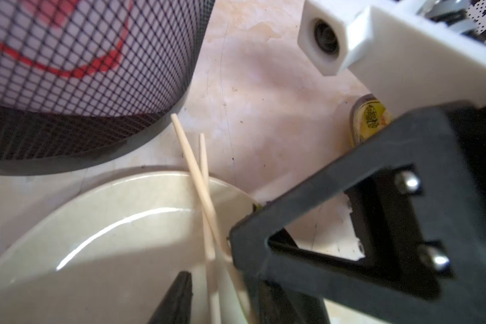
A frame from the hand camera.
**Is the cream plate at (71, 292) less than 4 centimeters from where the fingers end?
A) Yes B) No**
B

